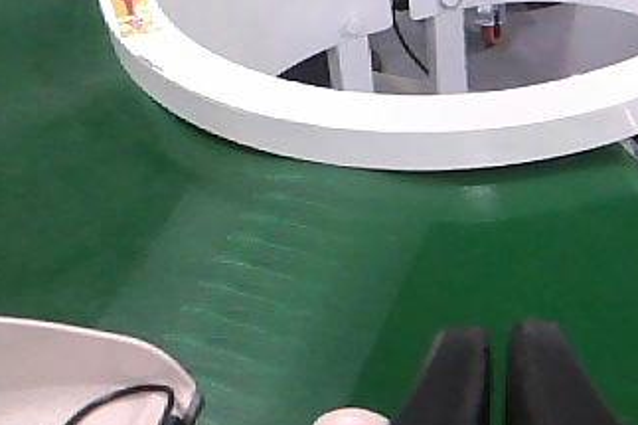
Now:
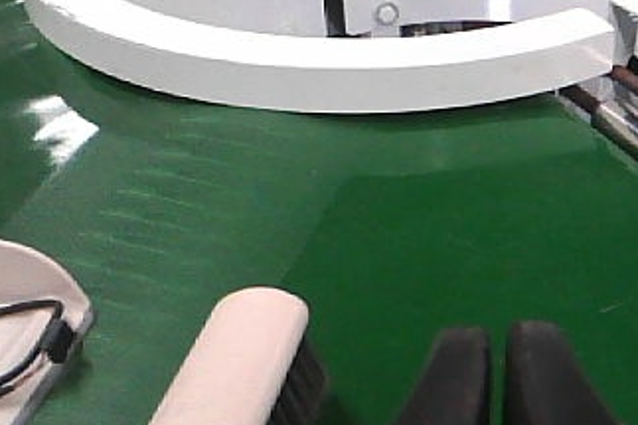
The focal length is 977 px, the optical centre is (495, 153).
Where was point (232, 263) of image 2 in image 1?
[320, 342]
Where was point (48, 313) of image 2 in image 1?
[160, 400]
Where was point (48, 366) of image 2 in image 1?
out of view
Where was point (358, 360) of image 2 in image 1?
out of view
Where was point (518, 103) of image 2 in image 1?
[585, 155]
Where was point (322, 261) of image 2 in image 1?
[403, 339]
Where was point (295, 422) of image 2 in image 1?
out of view
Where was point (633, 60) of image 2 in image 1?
out of view
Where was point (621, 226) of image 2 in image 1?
out of view
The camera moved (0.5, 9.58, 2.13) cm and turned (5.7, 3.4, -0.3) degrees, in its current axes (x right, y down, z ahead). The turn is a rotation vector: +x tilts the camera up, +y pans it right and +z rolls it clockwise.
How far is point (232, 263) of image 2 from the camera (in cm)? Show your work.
Match in image 1: (320, 342)
Lens distortion: small
Corrected for the turn = (320, 342) rotated by (-5.7, -3.4, 0.3) degrees = (253, 447)
Disparity in y = 447 - 263 = 184 px
Pixels from centre = 447 - 153 = 294 px
Depth = (focal length * move down - pixels from centre * move ahead) / disparity = (977 * 9.58 - 294 * 2.13) / 184 = (9359.66 - 626.22) / 184 = 8733.44 / 184 = 47.5 cm
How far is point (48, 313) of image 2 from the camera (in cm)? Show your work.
Match in image 1: (160, 400)
Lens distortion: small
Corrected for the turn = (160, 400) rotated by (-5.7, -3.4, 0.3) degrees = (80, 512)
Disparity in y = 512 - 313 = 199 px
Pixels from centre = 512 - 153 = 359 px
Depth = (focal length * move down - pixels from centre * move ahead) / disparity = (977 * 9.58 - 359 * 2.13) / 199 = (9359.66 - 764.67) / 199 = 8594.99 / 199 = 43.2 cm
